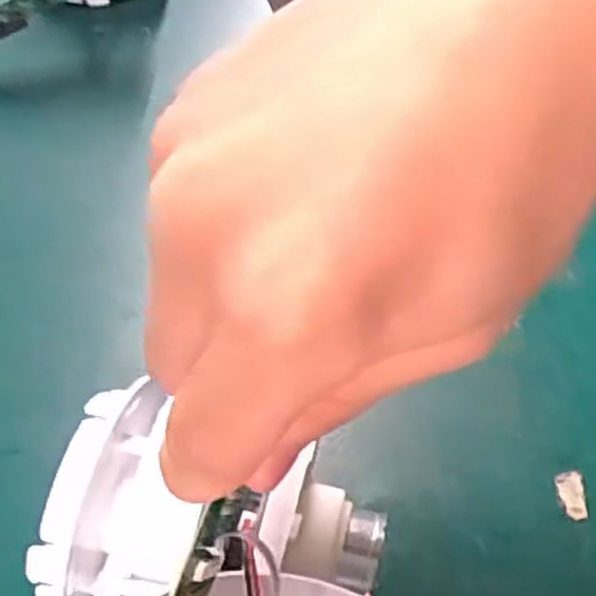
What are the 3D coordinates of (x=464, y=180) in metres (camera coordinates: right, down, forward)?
(0.025, -0.018, 0.121)

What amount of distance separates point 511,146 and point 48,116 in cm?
28.2

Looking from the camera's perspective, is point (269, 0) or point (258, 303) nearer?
point (258, 303)

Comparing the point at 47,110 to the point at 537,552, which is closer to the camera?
the point at 537,552

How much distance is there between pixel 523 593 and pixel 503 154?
177mm

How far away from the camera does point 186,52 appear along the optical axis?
371 millimetres

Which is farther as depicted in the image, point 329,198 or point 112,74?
point 112,74

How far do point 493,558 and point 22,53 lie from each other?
11.31 inches

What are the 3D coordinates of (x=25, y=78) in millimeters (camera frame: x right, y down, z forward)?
(-117, -96, 367)

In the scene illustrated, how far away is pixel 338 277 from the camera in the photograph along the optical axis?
117mm

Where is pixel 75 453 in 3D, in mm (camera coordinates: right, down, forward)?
(-55, 39, 214)

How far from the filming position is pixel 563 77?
12.1 centimetres

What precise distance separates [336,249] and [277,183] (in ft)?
0.047

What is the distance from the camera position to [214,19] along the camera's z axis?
1.255 feet

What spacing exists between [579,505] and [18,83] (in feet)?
0.942

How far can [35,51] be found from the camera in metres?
0.370

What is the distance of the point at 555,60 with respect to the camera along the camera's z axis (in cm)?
12.1

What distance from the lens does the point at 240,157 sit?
0.127m

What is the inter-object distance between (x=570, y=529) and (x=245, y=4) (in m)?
0.272

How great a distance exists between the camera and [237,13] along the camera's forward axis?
1.266 feet

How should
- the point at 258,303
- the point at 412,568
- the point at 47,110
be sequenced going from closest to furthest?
1. the point at 258,303
2. the point at 412,568
3. the point at 47,110

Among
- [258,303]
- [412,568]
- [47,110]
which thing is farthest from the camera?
[47,110]

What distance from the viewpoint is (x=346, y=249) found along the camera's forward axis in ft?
0.385
